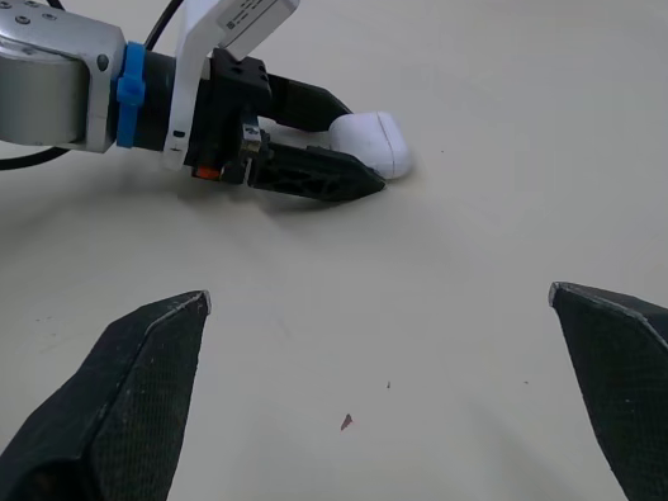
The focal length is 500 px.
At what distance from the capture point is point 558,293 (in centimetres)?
10.2

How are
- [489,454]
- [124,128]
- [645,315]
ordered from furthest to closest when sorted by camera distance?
[124,128], [489,454], [645,315]

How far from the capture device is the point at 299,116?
0.992 feet

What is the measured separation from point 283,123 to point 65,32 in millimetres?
125

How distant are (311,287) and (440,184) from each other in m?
0.109

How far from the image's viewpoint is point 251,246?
26.0 cm

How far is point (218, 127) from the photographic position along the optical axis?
0.812 feet

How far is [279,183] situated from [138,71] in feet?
0.275

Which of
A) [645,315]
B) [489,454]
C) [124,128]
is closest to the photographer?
[645,315]

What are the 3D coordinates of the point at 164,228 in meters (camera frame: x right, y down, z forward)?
(-0.091, -0.012, 0.267)

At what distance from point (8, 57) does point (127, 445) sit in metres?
0.204

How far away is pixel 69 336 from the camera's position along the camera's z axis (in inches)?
8.68

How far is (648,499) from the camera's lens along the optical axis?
0.071m

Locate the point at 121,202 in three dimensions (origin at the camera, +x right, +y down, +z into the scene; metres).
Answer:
(-0.120, -0.027, 0.279)

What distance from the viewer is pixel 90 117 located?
231mm

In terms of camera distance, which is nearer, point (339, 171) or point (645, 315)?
point (645, 315)

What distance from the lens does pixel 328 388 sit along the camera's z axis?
0.203m

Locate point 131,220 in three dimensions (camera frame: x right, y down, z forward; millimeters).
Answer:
(-111, -17, 270)

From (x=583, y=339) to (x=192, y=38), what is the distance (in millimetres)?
198

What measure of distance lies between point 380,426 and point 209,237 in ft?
0.439

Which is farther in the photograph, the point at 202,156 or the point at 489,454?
the point at 202,156

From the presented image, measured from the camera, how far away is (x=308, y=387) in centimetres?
20.3

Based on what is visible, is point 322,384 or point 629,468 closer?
point 629,468
